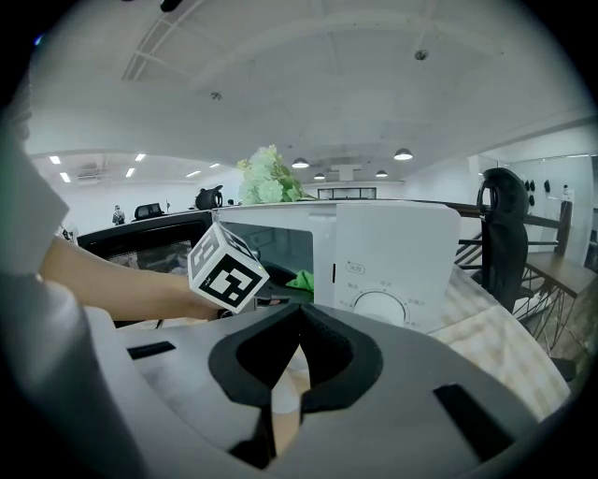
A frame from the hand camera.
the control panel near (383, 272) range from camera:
8.6 cm
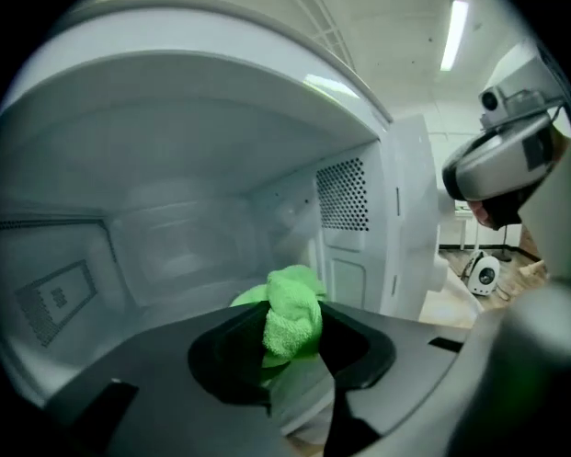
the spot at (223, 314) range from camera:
6.7 cm
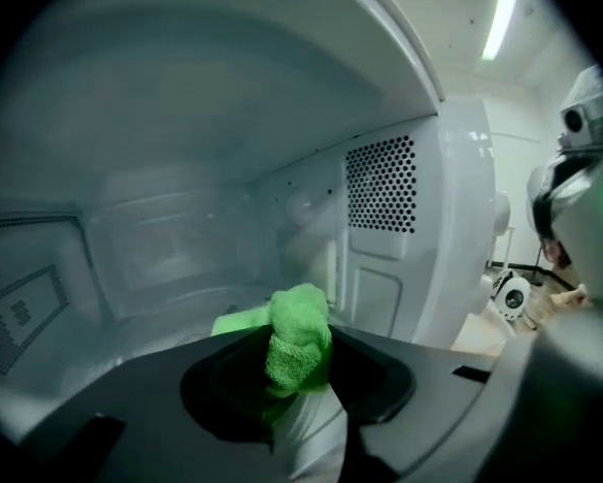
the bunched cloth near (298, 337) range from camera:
7.5 cm
